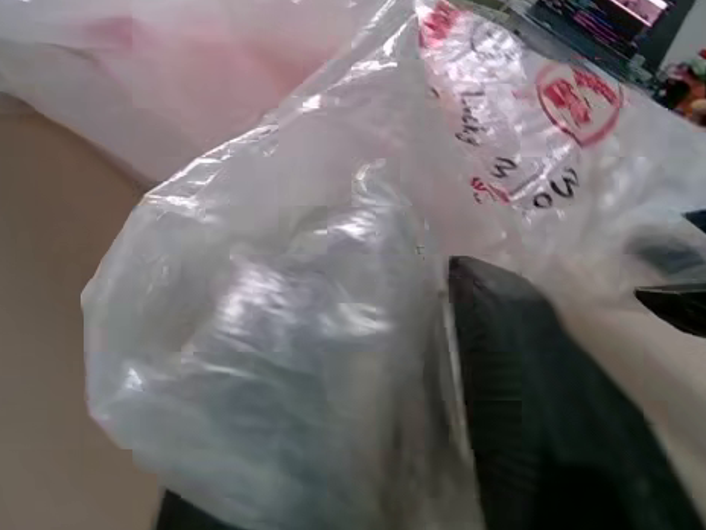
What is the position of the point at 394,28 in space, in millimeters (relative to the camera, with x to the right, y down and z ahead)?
(10, -55, 137)

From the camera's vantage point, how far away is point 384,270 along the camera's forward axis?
7.6 cm

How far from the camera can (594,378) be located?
6.7cm

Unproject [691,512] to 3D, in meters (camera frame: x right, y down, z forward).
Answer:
(0.033, 0.024, 0.060)

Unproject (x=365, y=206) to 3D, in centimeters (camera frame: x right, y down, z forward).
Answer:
(0.2, -0.8, 8.4)

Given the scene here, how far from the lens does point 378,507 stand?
0.208 feet

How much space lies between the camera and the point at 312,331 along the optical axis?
0.066 metres

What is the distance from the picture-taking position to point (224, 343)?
0.063 metres

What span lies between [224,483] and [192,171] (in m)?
0.053

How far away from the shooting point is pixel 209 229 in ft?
0.262

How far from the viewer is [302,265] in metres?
0.074

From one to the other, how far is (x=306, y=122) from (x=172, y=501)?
72 millimetres

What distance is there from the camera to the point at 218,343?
0.063 metres

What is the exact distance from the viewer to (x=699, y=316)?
9.74 inches
